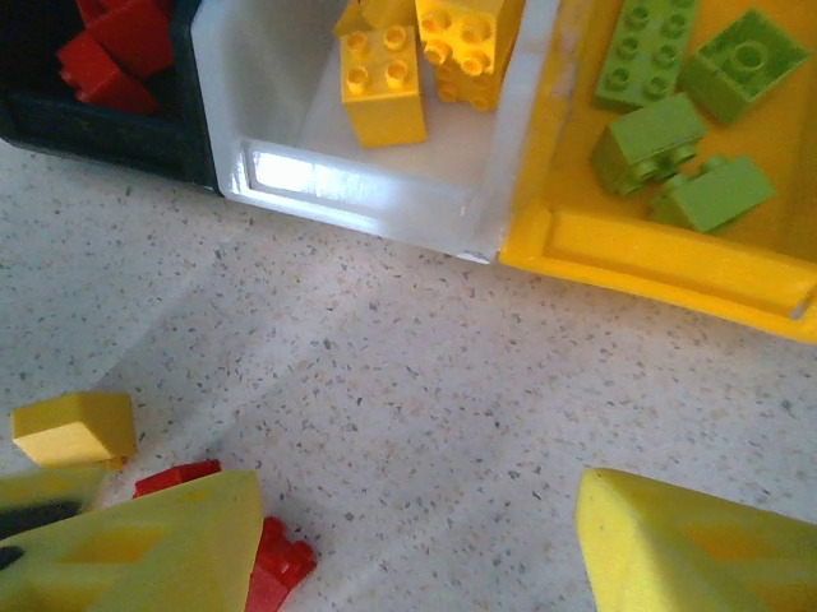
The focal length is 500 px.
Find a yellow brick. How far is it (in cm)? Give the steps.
Location: (381, 98)
Opposite edges: (342, 91), (419, 82)
Apparent span = sqrt((419 - 342)^2 + (91 - 82)^2) = 78 px
True span: about 3.1 cm
Depth = focal length * true span / apparent span = 500 * 3.1 / 78 = 19.9 cm
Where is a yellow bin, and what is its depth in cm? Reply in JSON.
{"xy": [749, 274], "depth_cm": 16.8}
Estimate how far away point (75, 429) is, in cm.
20.3
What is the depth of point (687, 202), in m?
0.182
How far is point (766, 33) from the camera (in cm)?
20.1
